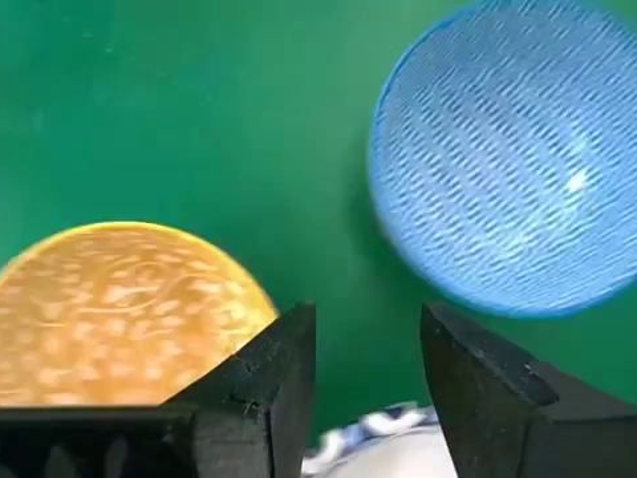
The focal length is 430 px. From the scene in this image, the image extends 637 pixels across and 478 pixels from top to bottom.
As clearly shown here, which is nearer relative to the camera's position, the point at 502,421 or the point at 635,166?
the point at 502,421

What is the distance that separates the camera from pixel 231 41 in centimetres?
21.7

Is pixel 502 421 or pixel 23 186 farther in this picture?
pixel 23 186

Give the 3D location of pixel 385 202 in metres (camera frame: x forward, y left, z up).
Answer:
(0.162, -0.025, 0.014)

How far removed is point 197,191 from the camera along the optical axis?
0.711 feet

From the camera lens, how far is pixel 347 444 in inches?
6.77

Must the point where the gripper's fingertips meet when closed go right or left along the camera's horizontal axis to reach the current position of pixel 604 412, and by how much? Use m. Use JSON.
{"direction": "right", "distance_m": 0.023}

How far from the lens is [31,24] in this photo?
0.717ft

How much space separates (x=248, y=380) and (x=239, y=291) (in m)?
0.100

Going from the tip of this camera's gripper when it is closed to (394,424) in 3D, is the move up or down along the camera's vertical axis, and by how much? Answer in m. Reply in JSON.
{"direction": "down", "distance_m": 0.054}

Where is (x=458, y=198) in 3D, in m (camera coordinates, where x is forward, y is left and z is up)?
(0.190, -0.062, 0.018)

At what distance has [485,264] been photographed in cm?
18.2

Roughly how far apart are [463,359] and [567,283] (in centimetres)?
11.4

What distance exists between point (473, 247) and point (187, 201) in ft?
0.454

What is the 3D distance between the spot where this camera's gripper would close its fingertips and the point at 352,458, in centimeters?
9.5

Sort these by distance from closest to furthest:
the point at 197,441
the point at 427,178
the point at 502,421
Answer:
the point at 197,441 → the point at 502,421 → the point at 427,178

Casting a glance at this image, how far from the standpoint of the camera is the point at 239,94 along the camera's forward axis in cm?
21.7

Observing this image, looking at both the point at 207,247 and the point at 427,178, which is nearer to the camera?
the point at 207,247

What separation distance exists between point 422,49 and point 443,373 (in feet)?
0.404

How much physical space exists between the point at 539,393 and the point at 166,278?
147 millimetres

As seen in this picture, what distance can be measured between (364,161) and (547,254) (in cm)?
9.4

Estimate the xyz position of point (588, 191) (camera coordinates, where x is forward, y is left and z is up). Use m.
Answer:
(0.181, -0.116, 0.020)

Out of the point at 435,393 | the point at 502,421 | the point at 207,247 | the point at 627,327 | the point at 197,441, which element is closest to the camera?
the point at 197,441

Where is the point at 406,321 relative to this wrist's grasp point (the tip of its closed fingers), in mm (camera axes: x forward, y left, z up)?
(106, -31, -22)

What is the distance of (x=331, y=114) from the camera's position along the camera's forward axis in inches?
8.50

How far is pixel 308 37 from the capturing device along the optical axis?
21.6 cm

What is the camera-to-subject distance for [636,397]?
0.214 metres
